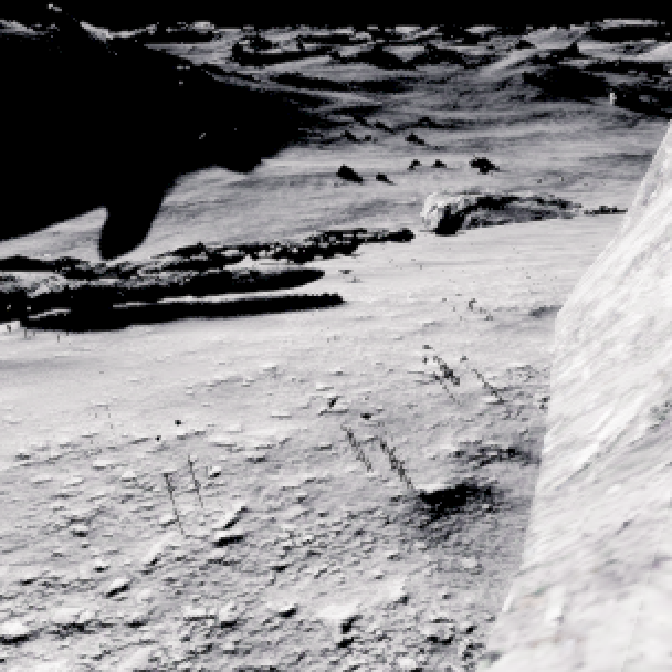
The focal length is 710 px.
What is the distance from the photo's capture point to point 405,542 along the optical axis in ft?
6.41

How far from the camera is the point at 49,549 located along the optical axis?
1941 millimetres

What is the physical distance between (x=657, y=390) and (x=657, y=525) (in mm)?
763

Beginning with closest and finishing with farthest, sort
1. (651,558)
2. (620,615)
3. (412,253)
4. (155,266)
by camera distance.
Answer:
(620,615) < (651,558) < (155,266) < (412,253)

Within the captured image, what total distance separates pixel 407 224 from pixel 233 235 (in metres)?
12.0

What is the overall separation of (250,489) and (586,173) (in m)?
76.4

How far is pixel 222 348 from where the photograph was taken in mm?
3997

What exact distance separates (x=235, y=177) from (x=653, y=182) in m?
65.6

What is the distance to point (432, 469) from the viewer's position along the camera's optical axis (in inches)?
93.9

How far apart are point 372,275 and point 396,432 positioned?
482 centimetres

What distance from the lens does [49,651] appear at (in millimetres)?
1557

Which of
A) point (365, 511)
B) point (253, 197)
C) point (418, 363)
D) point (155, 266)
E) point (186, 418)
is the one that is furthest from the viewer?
point (253, 197)

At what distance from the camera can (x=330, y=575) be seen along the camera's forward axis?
71.2 inches

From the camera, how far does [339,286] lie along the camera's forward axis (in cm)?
646

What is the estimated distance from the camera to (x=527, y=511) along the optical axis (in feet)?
7.03

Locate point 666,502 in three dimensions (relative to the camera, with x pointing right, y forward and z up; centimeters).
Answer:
(79, 171, -39)

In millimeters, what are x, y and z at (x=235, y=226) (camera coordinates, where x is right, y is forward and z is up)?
(-7320, 51137, 8083)

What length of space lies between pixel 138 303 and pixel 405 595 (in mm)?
4556

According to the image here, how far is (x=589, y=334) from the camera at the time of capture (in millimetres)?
3413

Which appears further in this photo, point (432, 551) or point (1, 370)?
point (1, 370)

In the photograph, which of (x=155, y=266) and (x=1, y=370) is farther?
(x=155, y=266)

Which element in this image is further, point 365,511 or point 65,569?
point 365,511

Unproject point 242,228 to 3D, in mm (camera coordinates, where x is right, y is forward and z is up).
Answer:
(-6733, 50370, 7802)
